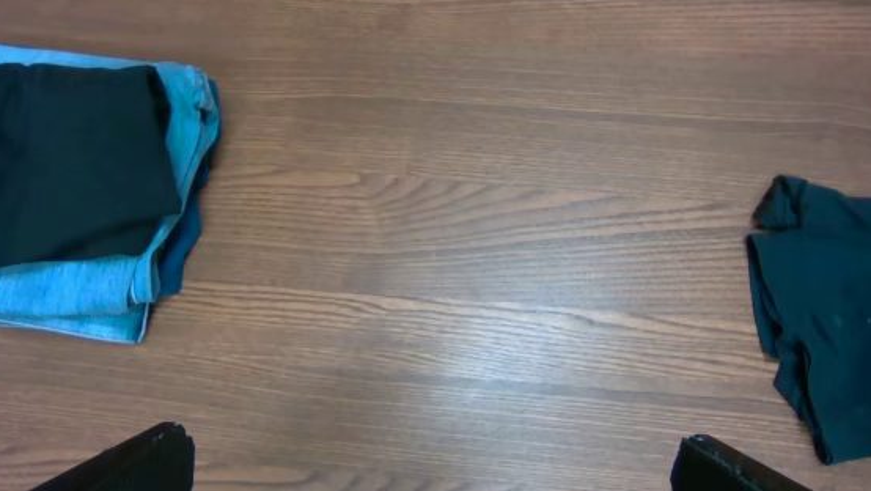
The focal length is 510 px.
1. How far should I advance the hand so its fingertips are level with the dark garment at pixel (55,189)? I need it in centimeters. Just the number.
31.3
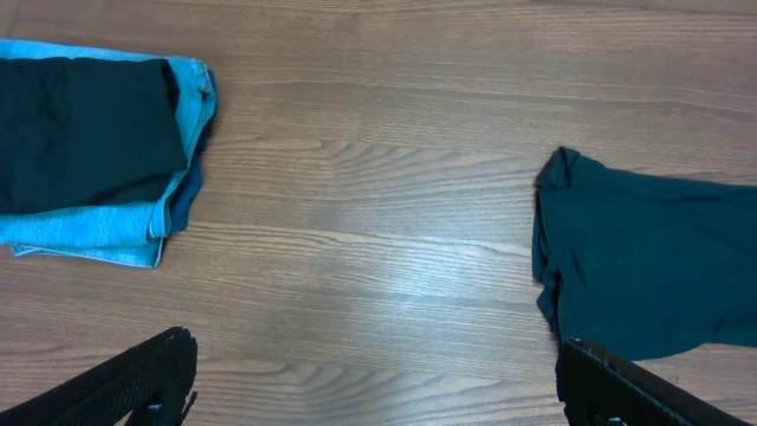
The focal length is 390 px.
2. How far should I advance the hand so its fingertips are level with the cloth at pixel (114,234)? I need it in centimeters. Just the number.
29.7
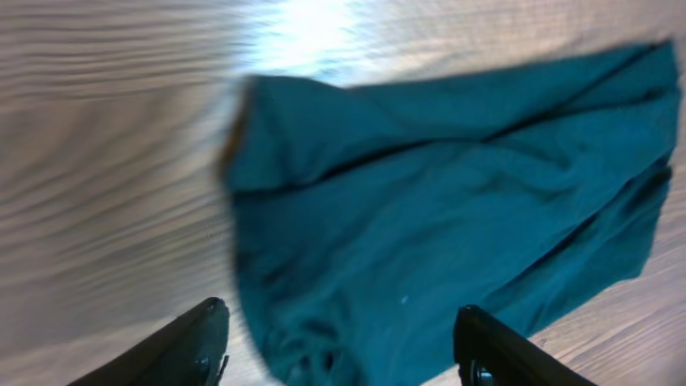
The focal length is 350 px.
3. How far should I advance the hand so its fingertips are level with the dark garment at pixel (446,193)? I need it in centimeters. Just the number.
11.7
